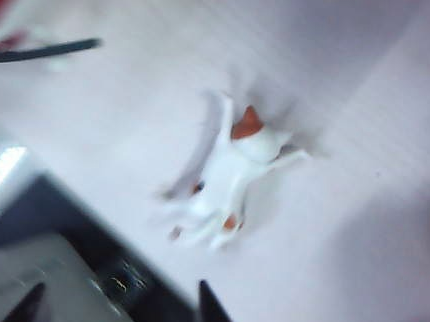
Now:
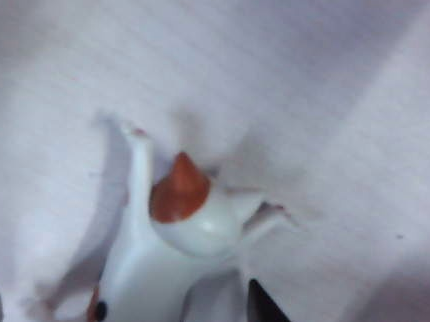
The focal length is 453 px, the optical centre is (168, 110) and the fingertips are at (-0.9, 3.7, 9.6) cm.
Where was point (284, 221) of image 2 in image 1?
[307, 155]
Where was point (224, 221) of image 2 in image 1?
[270, 141]
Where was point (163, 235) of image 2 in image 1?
[236, 146]
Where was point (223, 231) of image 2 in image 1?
[269, 146]
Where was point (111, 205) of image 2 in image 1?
[208, 140]
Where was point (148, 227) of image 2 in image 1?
[229, 143]
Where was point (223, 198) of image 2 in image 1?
[271, 130]
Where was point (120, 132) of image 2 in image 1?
[216, 99]
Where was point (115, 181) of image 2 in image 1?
[211, 127]
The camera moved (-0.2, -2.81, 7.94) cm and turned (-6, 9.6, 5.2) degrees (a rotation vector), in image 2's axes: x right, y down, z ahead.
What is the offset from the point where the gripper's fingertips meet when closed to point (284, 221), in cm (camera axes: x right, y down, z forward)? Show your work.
In image 1: (307, 155)
Lens distortion: small
Corrected for the turn = (307, 155) rotated by (6, -9.6, -5.2) degrees = (228, 98)
Disparity in y = 98 - 221 = -123 px
Pixels from centre = 98 - 110 = -12 px
Depth = (focal length · move down - pixels from centre · move ahead) / disparity = (453 · (-2.81) - (-12) · 7.94) / (-123) = (-1272.93 - (-95.28)) / (-123) = -1177.65 / (-123) = 9.6 cm
Right of the camera = (x - centre x) · depth / focal length = (284 - 168) · 9.6 / 453 = 2.5 cm
Down from the camera = (y - centre y) · depth / focal length = (221 - 110) · 9.6 / 453 = 2.4 cm
Offset = (right, down, depth) - fingertips = (2.5, 2.4, 9.6) - (-0.9, 3.7, 9.6) = (3.4, -1.3, 0.0) cm
Is that point where the fingertips would close? maybe
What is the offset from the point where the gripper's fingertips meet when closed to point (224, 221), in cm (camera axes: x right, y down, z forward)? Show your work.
In image 1: (270, 141)
Lens distortion: small
Corrected for the turn = (270, 141) rotated by (6, -9.6, -5.2) degrees = (193, 88)
Disparity in y = 88 - 221 = -133 px
Pixels from centre = 88 - 110 = -22 px
Depth = (focal length · move down - pixels from centre · move ahead) / disparity = (453 · (-2.81) - (-22) · 7.94) / (-133) = (-1272.93 - (-174.68)) / (-133) = -1098.25 / (-133) = 8.3 cm
Right of the camera = (x - centre x) · depth / focal length = (224 - 168) · 8.3 / 453 = 1.0 cm
Down from the camera = (y - centre y) · depth / focal length = (221 - 110) · 8.3 / 453 = 2.0 cm
Offset = (right, down, depth) - fingertips = (1.0, 2.0, 8.3) - (-0.9, 3.7, 9.6) = (1.9, -1.7, -1.3) cm
Is that point where the fingertips would close? no
